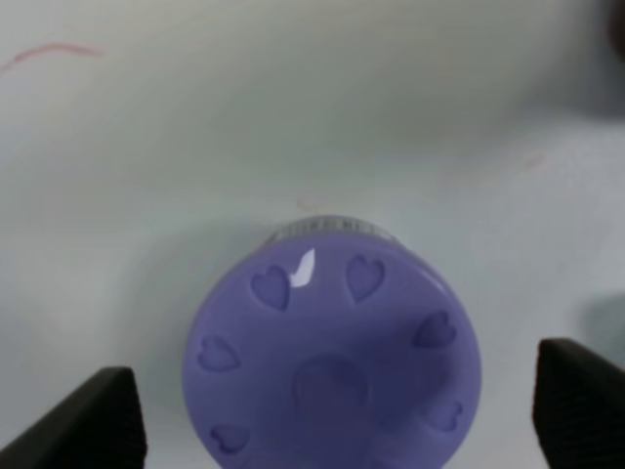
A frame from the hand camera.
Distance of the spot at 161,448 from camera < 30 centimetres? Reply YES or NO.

YES

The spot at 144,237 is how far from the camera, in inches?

7.8 inches

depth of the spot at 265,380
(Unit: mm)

145 millimetres

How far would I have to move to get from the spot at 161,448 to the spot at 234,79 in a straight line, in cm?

13.3 centimetres

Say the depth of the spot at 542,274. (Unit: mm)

195 millimetres

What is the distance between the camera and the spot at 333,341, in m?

0.142 metres

